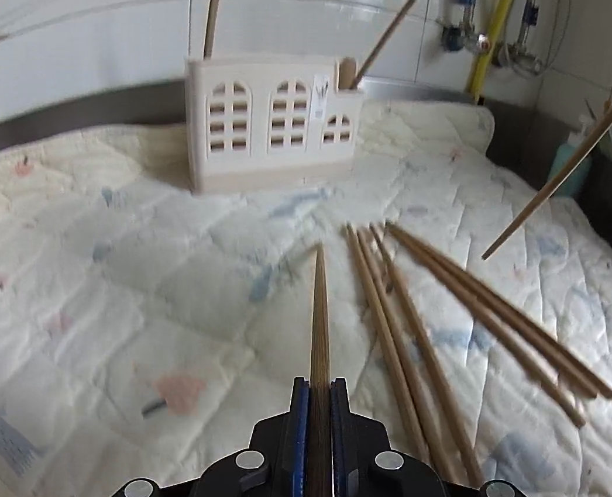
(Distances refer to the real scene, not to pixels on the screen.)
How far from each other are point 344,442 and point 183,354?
141 mm

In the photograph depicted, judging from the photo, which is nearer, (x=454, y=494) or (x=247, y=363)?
(x=454, y=494)

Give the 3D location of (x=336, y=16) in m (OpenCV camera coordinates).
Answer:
(0.036, -0.315, 0.411)

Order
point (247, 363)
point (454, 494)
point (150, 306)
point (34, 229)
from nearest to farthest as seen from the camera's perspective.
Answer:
point (454, 494), point (247, 363), point (150, 306), point (34, 229)

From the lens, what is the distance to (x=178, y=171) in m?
0.410

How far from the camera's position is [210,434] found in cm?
15.5

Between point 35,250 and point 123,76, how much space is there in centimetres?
23.0

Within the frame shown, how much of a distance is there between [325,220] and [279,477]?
0.913 ft

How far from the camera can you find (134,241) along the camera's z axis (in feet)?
0.944

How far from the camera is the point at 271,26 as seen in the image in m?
0.394

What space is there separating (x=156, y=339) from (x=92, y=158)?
282 millimetres

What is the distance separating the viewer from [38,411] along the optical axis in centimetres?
14.6

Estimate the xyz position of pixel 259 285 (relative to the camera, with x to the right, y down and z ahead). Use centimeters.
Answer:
(-3.3, 2.5, 25.1)

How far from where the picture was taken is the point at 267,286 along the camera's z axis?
0.822 ft

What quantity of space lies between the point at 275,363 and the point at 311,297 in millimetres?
62

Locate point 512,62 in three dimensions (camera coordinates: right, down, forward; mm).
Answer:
(345, -336, 489)

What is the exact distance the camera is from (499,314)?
24.0cm

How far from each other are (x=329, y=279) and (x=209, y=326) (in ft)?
0.311

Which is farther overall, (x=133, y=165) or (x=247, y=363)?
(x=133, y=165)

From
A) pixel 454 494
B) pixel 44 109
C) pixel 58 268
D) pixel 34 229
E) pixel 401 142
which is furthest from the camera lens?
pixel 401 142

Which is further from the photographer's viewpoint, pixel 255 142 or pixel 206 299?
pixel 255 142

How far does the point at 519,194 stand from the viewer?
0.458m

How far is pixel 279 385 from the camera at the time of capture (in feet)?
0.601
